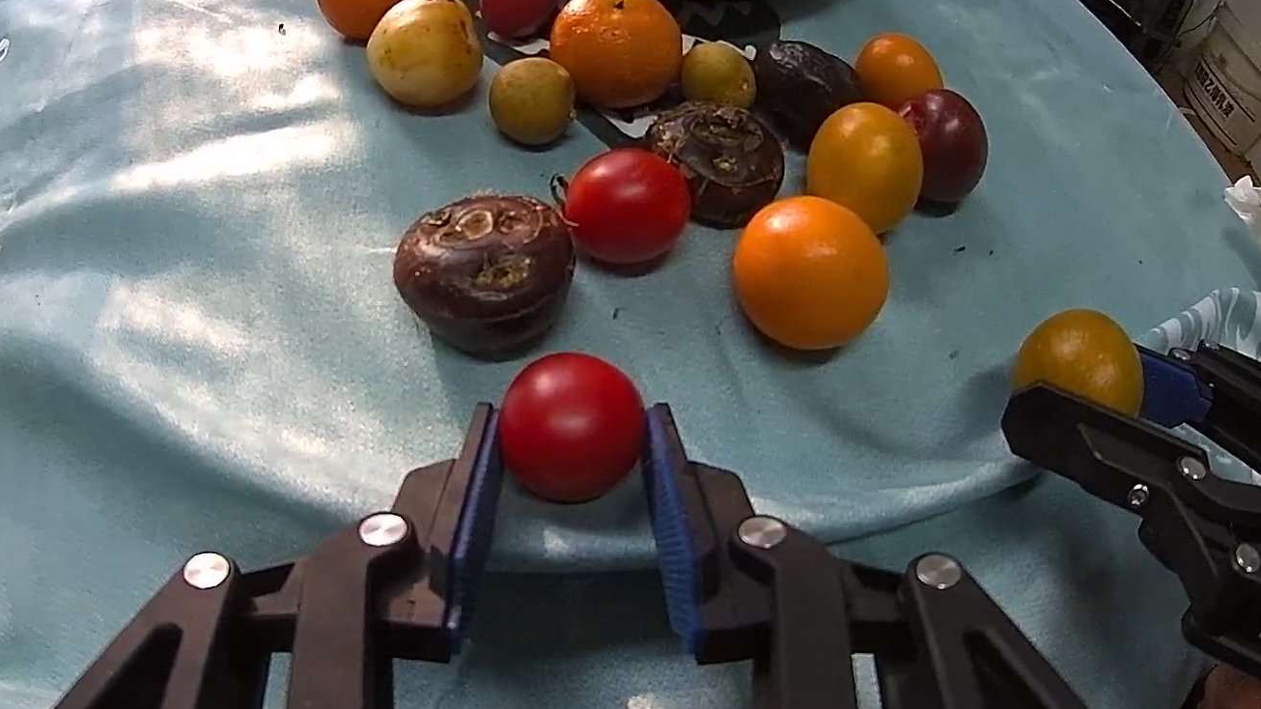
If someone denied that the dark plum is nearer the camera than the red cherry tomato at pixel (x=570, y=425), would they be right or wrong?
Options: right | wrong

right

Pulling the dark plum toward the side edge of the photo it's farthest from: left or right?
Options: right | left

left

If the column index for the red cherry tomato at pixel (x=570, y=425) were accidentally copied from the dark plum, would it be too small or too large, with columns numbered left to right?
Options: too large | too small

too large

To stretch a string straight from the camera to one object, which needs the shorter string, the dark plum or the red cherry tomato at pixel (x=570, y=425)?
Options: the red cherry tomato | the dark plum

the red cherry tomato

